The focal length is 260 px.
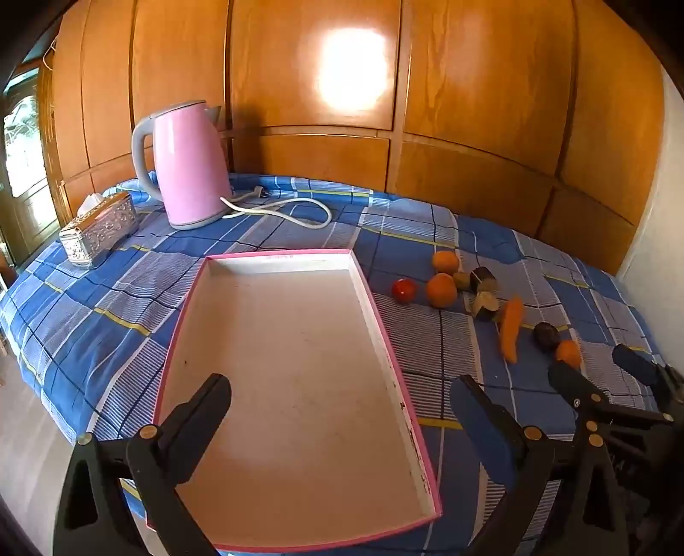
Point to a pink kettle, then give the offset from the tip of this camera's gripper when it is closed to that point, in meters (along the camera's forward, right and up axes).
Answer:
(188, 164), offset (0.231, -0.265, 0.268)

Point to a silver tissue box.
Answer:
(101, 231)

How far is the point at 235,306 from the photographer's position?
0.276m

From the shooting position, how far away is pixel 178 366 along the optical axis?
195mm

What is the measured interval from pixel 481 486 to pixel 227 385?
197 mm

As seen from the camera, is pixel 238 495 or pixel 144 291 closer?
pixel 238 495

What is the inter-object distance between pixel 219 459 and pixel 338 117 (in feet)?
1.890

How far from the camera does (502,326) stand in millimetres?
265

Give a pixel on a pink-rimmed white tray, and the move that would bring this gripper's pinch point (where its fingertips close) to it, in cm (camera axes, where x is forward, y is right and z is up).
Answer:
[386, 341], offset (8.9, 4.0, -0.3)

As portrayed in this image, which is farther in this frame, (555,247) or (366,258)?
(555,247)

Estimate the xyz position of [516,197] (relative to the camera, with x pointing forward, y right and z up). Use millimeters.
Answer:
(459, 395, 225)

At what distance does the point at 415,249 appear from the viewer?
40.1 cm

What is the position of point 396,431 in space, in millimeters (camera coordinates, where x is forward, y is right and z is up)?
(183, 44, -104)

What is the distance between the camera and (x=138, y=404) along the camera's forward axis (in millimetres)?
176

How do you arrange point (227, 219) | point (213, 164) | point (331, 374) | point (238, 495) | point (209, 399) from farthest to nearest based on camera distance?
point (227, 219)
point (213, 164)
point (331, 374)
point (238, 495)
point (209, 399)

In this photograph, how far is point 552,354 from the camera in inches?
9.74

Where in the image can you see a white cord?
[296,222]

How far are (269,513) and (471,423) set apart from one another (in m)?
0.146

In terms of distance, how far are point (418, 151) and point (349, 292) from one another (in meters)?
0.364

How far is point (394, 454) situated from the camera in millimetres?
169

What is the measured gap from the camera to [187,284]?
30.6 centimetres
